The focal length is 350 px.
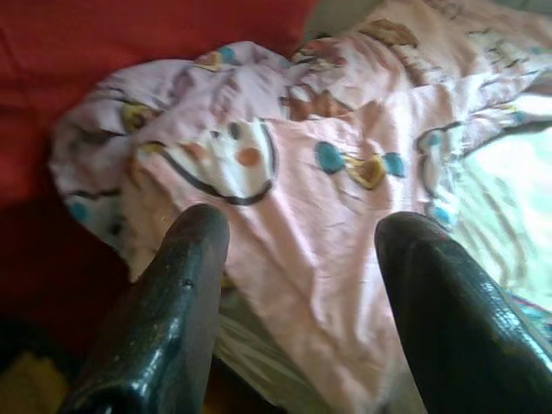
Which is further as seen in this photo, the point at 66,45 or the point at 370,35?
the point at 370,35

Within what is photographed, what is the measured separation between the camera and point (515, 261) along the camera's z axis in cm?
50.0

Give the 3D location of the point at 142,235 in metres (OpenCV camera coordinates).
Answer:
(-0.167, 0.040, 0.444)

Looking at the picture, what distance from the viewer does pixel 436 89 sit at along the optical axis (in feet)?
2.232

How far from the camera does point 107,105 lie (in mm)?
482

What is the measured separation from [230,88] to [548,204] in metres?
0.575

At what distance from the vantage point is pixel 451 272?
0.222 feet

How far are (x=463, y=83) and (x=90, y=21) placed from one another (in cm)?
64.3

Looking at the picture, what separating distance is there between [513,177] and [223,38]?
23.36 inches

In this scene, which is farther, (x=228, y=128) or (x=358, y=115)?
(x=358, y=115)

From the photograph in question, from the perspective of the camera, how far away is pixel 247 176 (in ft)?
1.431

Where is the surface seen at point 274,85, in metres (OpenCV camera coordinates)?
(0.000, -0.223, 0.659)

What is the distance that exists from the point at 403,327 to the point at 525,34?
1337 mm

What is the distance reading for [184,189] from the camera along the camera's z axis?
40.8 centimetres

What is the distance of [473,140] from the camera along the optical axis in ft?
2.098

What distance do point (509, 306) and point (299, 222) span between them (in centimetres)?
38.3

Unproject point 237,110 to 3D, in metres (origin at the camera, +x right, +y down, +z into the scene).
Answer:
(-0.055, -0.138, 0.519)

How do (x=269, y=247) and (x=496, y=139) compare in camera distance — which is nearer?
(x=269, y=247)

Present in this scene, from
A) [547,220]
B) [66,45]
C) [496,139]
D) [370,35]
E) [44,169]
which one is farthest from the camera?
[370,35]

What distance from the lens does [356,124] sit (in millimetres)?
582

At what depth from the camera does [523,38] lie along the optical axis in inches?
40.76

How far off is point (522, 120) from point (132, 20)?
0.749m

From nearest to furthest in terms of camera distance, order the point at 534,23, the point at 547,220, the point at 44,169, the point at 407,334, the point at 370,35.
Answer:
1. the point at 407,334
2. the point at 44,169
3. the point at 547,220
4. the point at 370,35
5. the point at 534,23
